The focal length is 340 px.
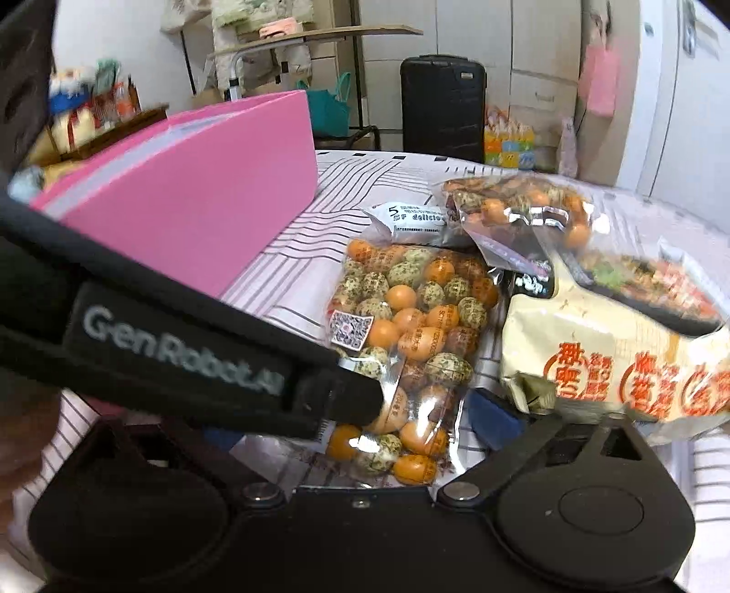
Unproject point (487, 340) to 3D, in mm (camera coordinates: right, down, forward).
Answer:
(67, 12, 171)

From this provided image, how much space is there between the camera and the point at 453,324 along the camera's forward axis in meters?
0.157

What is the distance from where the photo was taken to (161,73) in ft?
3.909

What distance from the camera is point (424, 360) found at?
145mm

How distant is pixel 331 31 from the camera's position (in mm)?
633

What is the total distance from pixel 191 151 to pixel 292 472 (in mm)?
176

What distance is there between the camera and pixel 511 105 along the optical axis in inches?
50.15

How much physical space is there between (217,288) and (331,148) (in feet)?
4.451

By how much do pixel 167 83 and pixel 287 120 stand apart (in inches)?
69.37

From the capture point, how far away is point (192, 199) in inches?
6.74

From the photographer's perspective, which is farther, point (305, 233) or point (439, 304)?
point (305, 233)

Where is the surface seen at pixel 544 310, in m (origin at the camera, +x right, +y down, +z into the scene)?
(0.075, -0.003, 0.124)

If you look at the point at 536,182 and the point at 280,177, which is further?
the point at 280,177

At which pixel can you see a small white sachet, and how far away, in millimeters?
[418,219], 214 millimeters

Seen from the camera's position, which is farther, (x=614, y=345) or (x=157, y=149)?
(x=157, y=149)

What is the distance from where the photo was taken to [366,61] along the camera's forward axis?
1255mm

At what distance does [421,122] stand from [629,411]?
4.814 feet

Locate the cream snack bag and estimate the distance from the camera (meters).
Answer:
[606,346], 0.106 meters

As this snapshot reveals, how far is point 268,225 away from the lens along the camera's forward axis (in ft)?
0.820
